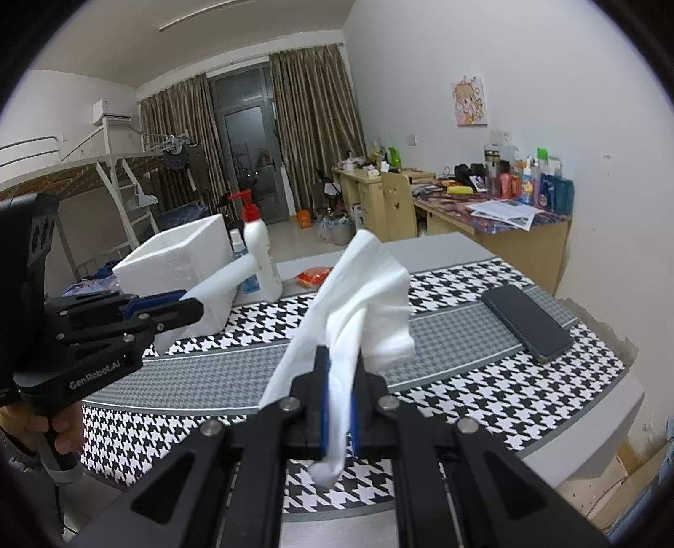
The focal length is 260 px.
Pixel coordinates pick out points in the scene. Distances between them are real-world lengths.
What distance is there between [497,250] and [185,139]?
3.529 metres

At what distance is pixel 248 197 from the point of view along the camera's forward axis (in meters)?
0.389

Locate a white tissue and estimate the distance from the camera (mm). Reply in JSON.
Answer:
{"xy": [362, 303], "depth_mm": 127}

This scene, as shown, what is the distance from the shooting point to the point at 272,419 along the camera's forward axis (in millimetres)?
69

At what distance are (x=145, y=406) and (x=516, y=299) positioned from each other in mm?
569

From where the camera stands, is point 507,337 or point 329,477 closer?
point 329,477

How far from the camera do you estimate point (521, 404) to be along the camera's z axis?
20.1 cm

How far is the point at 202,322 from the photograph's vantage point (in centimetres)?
37.8

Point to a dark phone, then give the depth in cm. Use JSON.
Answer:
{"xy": [526, 323], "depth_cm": 28.1}

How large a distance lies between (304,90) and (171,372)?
3927mm

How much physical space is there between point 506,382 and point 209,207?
405.8 centimetres

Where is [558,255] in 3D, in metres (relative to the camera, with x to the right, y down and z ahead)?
(0.930, -0.134, 0.784)

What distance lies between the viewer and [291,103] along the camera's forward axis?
297.8 centimetres

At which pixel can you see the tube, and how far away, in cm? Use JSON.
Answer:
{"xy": [228, 279], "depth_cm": 18.0}

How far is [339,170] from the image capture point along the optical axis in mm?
2806

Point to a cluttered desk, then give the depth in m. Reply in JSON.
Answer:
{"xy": [520, 247], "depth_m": 0.700}

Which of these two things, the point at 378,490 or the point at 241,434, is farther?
the point at 378,490

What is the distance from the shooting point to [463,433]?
0.199ft

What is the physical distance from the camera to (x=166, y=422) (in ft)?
0.784

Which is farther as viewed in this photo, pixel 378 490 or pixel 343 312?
pixel 378 490

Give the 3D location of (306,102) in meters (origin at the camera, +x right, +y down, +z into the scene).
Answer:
(-0.449, -2.651, 3.004)
